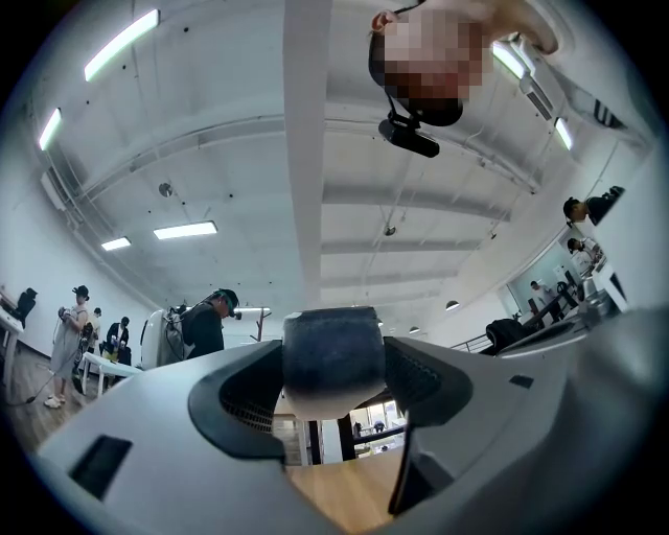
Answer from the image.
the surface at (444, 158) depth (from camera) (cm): 209
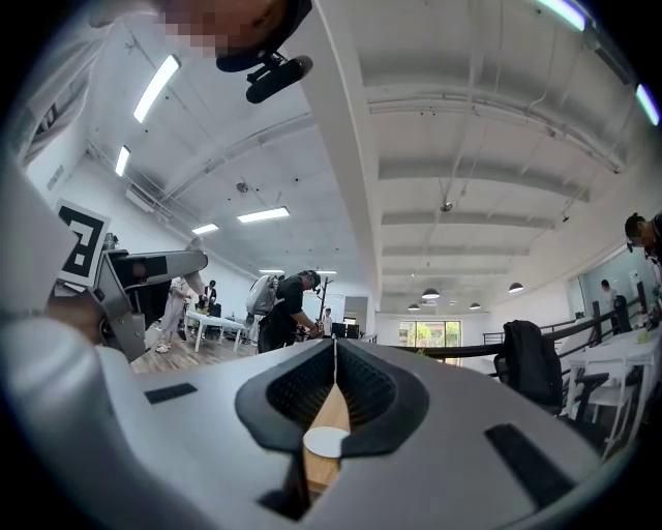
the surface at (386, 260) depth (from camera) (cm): 547
